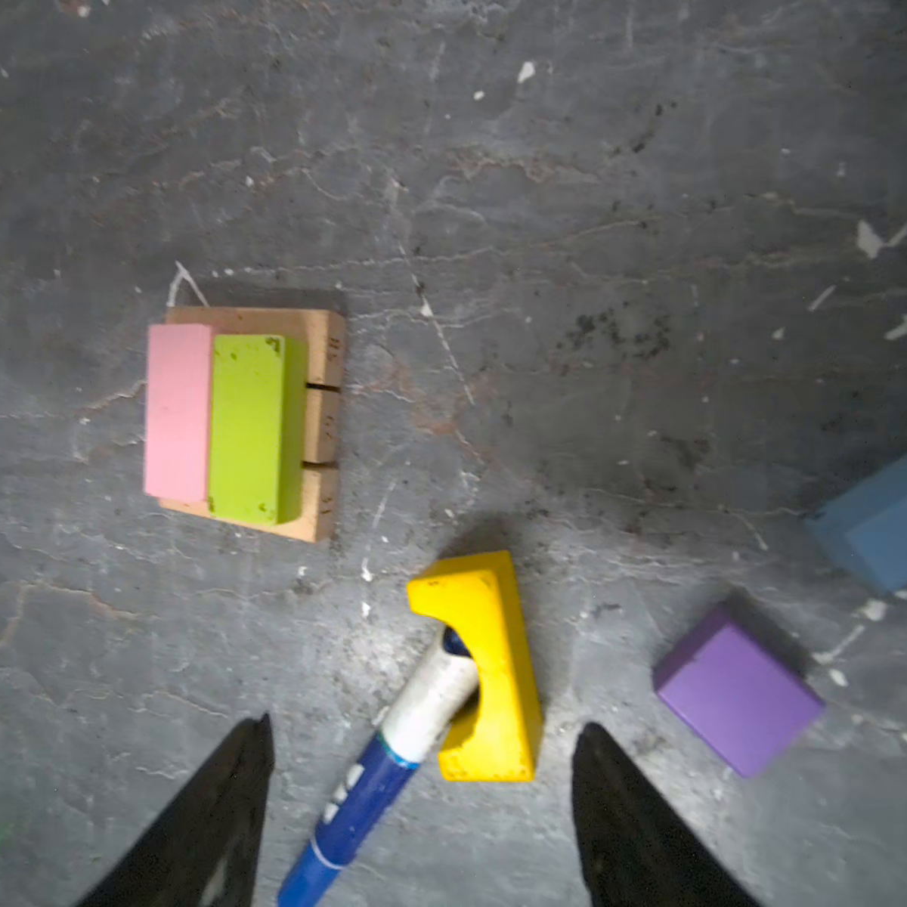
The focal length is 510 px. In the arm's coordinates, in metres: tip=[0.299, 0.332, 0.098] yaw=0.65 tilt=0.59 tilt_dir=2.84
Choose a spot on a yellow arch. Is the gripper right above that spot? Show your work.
Yellow arch: pixel (499, 628)
Going straight down, the gripper lands at: (487, 639)
Gap right in the picture ≈ 0.003 m
Gap up in the picture ≈ 0.004 m
Picture right, in the arm's axes = (cos(yaw), sin(yaw)) = (cos(0.65), sin(0.65)) = (0.796, 0.605)
Picture up, in the arm's axes = (-sin(yaw), cos(yaw)) = (-0.605, 0.796)
Move = gap right × picture right + gap up × picture up = 0.003 × (0.796, 0.605) + 0.004 × (-0.605, 0.796) = (0.000, 0.005) m
Target = tip + move = (0.299, 0.332) + (0.000, 0.005) = (0.299, 0.337) m
Length of the move = √(0.000² + 0.005²) = 0.005 m
Lined up (within 0.02 m)? 0.005 < 0.02, so yes
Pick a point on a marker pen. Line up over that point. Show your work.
Marker pen: pixel (354, 802)
Going straight down, the gripper lands at: (487, 639)
Gap right in the picture ≈ -0.049 m
Gap up in the picture ≈ -0.062 m
Picture right, in the arm's axes = (cos(yaw), sin(yaw)) = (cos(0.65), sin(0.65)) = (0.796, 0.605)
Picture up, in the arm's axes = (-sin(yaw), cos(yaw)) = (-0.605, 0.796)
Move = gap right × picture right + gap up × picture up = -0.049 × (0.796, 0.605) + (-0.062) × (-0.605, 0.796) = (-0.001, -0.079) m
Target = tip + move = (0.299, 0.332) + (-0.001, -0.079) = (0.298, 0.253) m
Length of the move = √((-0.001)² + (-0.079)²) = 0.079 m
Lined up before moving (within 0.02 m)? 0.079 ≥ 0.02, so no
